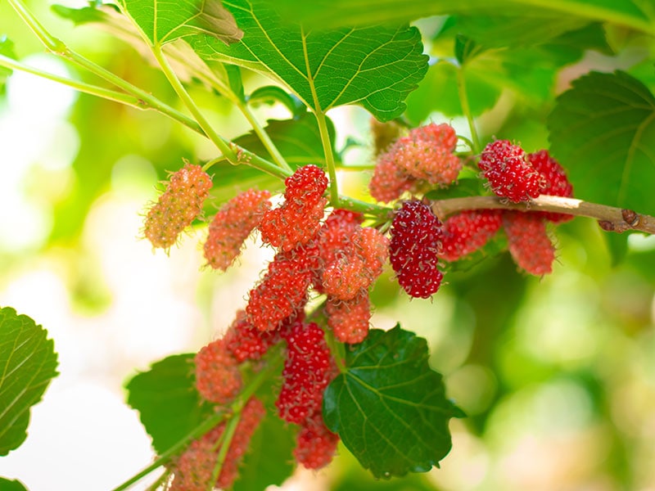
- I'm curious how wide the pink unripe mulberry at (304, 373) is. (Unit: cm)
- 1.3 centimetres.
- I'd like to know the width of the green leaf at (390, 404). (Unit: cm)
- 3.8 centimetres.
- How long is the pink unripe mulberry at (304, 373) from one end to the other (cm)?
- 2.6 centimetres.
- Estimate the real-world distance between the green leaf at (390, 404) and the pink unripe mulberry at (304, 373). (Unit: cm)
- 2.6 centimetres.
